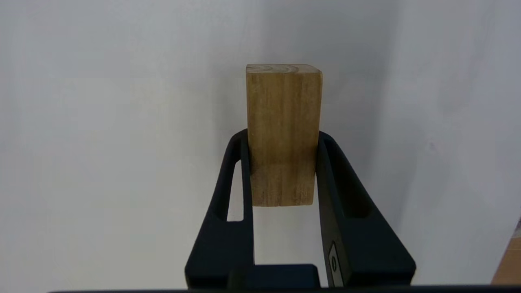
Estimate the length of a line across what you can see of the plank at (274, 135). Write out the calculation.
True size ≈ 2.7 cm
Edge pixels: (248, 135), (318, 135)
Size in pixels = 318 − 248 = 70 px
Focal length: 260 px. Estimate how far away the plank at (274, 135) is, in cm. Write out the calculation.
Distance from the camera = focal length × true size ÷ size in pixels = 260 × 2.7 ÷ 70 = 10.0 cm
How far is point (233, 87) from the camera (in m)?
0.129
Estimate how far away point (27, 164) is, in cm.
14.9
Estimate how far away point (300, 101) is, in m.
0.097
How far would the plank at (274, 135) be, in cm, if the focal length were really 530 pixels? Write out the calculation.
Distance from the camera = focal length × true size ÷ size in pixels = 530 × 2.7 ÷ 70 = 20.4 cm
